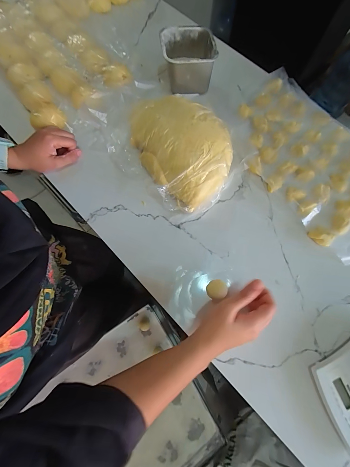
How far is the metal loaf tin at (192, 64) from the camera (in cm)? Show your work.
Endpoints: (188, 25), (188, 94)
Actual size ~ 16.2 cm
Size in pixels = 94 - 25 = 69 px
Focal length ~ 200 px
Depth = focal length * actual size / size in pixels = 200 * 16.2 / 69 = 47.0 cm
